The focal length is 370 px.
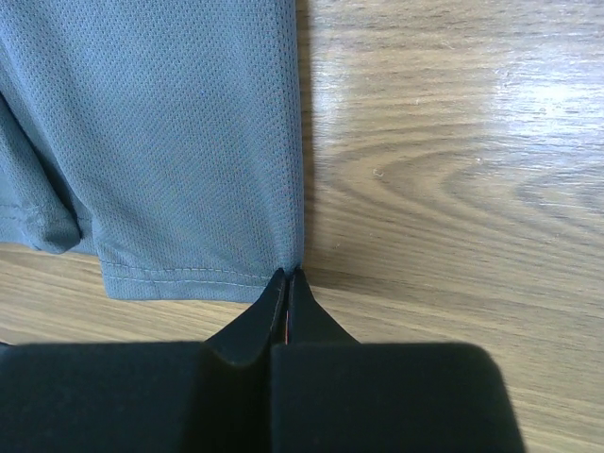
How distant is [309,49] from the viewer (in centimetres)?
9.9

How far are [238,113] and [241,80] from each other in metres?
0.010

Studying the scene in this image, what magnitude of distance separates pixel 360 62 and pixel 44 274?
21.0cm

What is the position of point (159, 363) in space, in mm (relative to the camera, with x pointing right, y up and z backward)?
(-13, -12, -33)

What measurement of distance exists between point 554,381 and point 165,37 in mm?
185

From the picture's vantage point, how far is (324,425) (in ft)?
0.096

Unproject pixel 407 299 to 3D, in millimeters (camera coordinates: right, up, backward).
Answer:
(39, -27, -141)

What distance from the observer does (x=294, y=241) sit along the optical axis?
5.20 inches

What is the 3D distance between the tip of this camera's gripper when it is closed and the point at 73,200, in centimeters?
9.8

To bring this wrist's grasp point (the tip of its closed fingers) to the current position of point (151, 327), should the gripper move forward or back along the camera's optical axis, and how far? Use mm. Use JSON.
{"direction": "forward", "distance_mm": 61}

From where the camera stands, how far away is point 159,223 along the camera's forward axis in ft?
0.486

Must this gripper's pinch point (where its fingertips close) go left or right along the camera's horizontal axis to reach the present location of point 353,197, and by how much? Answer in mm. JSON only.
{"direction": "right", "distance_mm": 22}

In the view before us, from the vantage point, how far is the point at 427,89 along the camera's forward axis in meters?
0.097

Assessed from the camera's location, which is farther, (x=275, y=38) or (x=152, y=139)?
(x=152, y=139)

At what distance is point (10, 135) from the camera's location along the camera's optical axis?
0.457 ft

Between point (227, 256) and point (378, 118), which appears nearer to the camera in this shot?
point (378, 118)

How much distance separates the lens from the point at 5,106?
0.137 meters

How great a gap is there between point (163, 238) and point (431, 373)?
0.139 metres

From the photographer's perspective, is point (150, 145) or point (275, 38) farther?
point (150, 145)

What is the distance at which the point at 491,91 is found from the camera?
9.2 centimetres

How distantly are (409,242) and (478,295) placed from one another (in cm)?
3.3

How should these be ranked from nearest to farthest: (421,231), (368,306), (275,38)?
(275,38), (421,231), (368,306)

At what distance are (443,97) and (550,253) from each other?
6.0 centimetres

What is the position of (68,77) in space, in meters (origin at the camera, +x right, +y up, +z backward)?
(-0.079, 0.050, -0.122)

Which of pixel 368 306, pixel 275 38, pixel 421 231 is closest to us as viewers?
pixel 275 38

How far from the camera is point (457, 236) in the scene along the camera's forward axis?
0.392ft

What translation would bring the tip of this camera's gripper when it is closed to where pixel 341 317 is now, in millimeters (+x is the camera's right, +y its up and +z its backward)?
(22, -18, -9)
